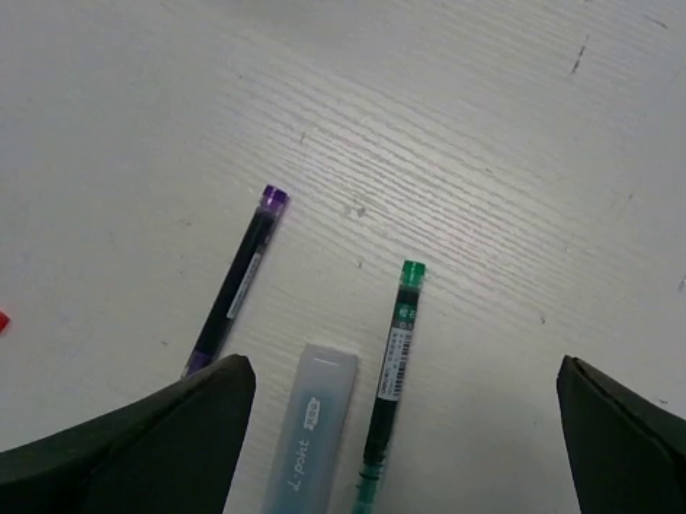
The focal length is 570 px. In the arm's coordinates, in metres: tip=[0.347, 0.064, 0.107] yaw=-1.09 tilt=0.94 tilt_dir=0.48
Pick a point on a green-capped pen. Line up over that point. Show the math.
Green-capped pen: pixel (387, 388)
Going straight down, the gripper lands at: (415, 358)
Gap right in the image ≈ -0.011 m
Gap up in the image ≈ -0.013 m
Image right, in the arm's axes = (cos(yaw), sin(yaw)) = (cos(-1.09), sin(-1.09)) = (0.462, -0.887)
Image up, in the arm's axes = (-sin(yaw), cos(yaw)) = (0.887, 0.462)
Move = gap right * image right + gap up * image up = -0.011 * (0.462, -0.887) + (-0.013) * (0.887, 0.462) = (-0.017, 0.004) m
Goal = tip + move = (0.347, 0.064) + (-0.017, 0.004) = (0.330, 0.068) m
Distance to move = sqrt((-0.017)^2 + 0.004^2) = 0.017 m
Lined up to begin with (within 0.02 m)? 0.017 < 0.02, so yes
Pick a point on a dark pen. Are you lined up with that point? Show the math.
Dark pen: pixel (237, 282)
Going straight down, the gripper lands at: (415, 358)
Gap right in the image ≈ -0.075 m
Gap up in the image ≈ 0.031 m
Image right, in the arm's axes = (cos(yaw), sin(yaw)) = (cos(-1.09), sin(-1.09)) = (0.462, -0.887)
Image up, in the arm's axes = (-sin(yaw), cos(yaw)) = (0.887, 0.462)
Move = gap right * image right + gap up * image up = -0.075 * (0.462, -0.887) + 0.031 * (0.887, 0.462) = (-0.007, 0.081) m
Goal = tip + move = (0.347, 0.064) + (-0.007, 0.081) = (0.340, 0.145) m
Distance to move = sqrt((-0.007)^2 + 0.081^2) = 0.081 m
Lined up (within 0.02 m)? 0.081 >= 0.02, so no
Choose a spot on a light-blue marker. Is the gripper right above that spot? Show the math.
Light-blue marker: pixel (301, 490)
Going straight down, the gripper lands at: (415, 358)
Gap right in the image ≈ -0.046 m
Gap up in the image ≈ -0.054 m
Image right, in the arm's axes = (cos(yaw), sin(yaw)) = (cos(-1.09), sin(-1.09)) = (0.462, -0.887)
Image up, in the arm's axes = (-sin(yaw), cos(yaw)) = (0.887, 0.462)
Move = gap right * image right + gap up * image up = -0.046 * (0.462, -0.887) + (-0.054) * (0.887, 0.462) = (-0.069, 0.016) m
Goal = tip + move = (0.347, 0.064) + (-0.069, 0.016) = (0.278, 0.080) m
Distance to move = sqrt((-0.069)^2 + 0.016^2) = 0.071 m
Lined up (within 0.02 m)? 0.071 >= 0.02, so no
